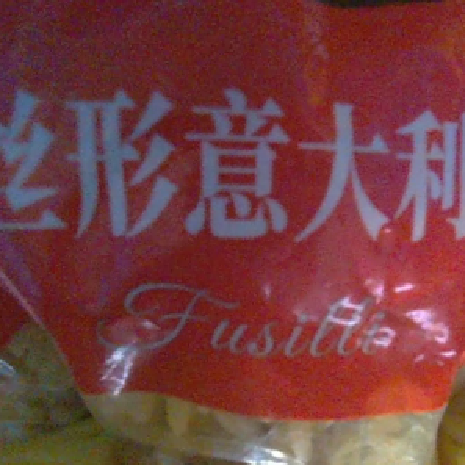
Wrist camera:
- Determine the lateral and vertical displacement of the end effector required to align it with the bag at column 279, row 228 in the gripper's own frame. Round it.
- left 0 centimetres; up 5 centimetres
